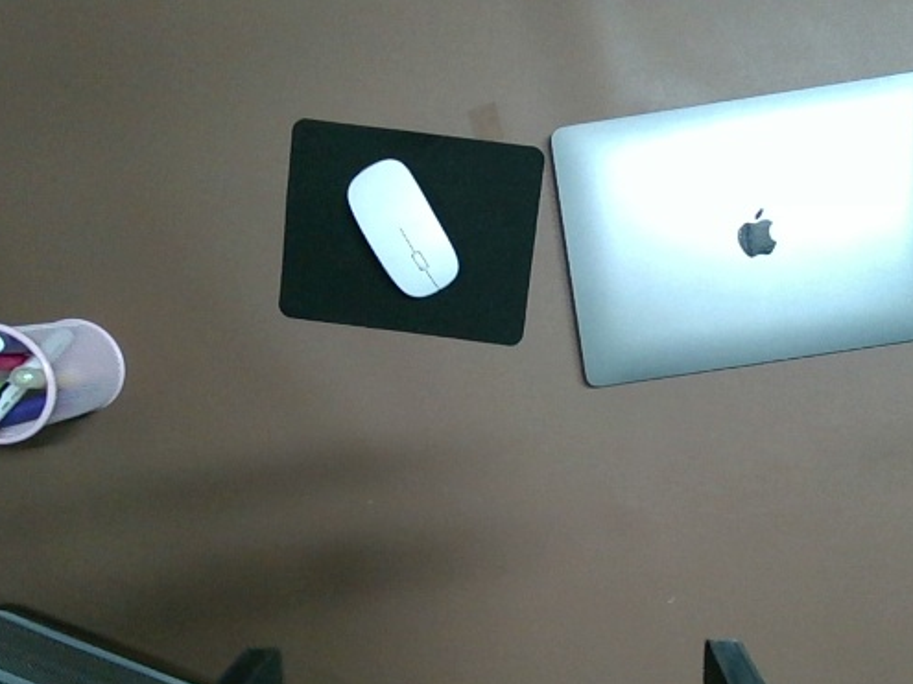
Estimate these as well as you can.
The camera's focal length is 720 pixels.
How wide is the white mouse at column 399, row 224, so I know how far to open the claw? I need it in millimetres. roughly 56 millimetres
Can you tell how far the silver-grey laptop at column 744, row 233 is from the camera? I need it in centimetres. It's about 57.8 centimetres away.
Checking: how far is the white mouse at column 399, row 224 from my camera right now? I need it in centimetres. Its depth is about 57.0 centimetres.
